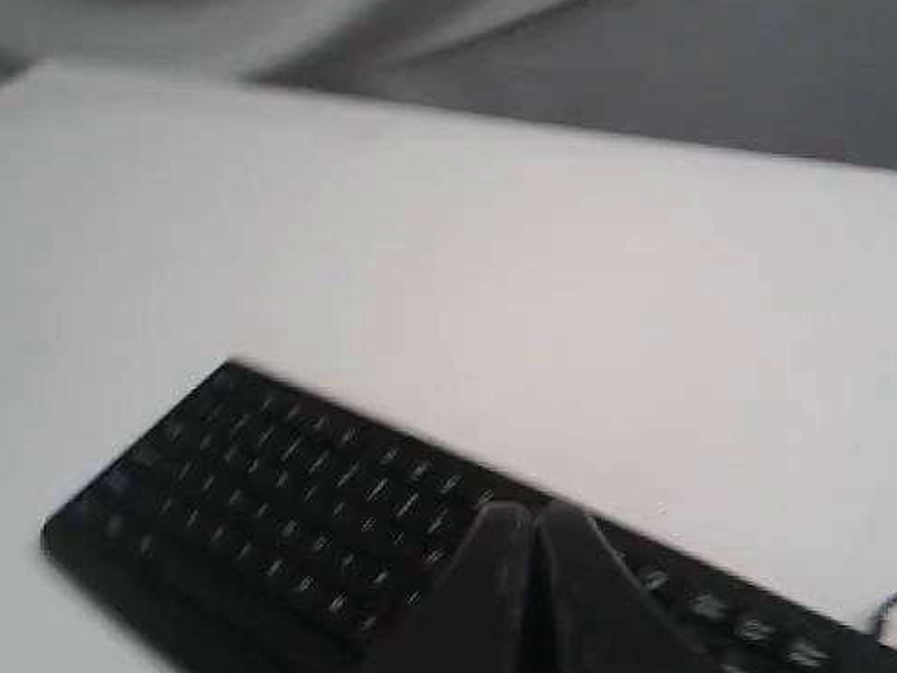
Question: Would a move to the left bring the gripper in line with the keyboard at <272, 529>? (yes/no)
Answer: Yes.

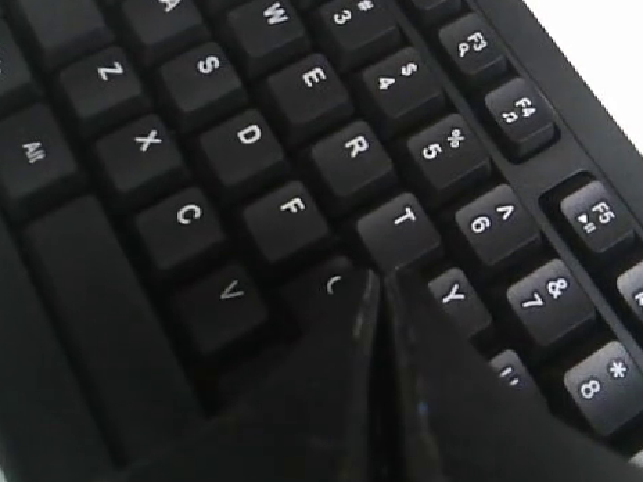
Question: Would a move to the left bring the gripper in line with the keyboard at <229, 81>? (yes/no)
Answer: Yes.

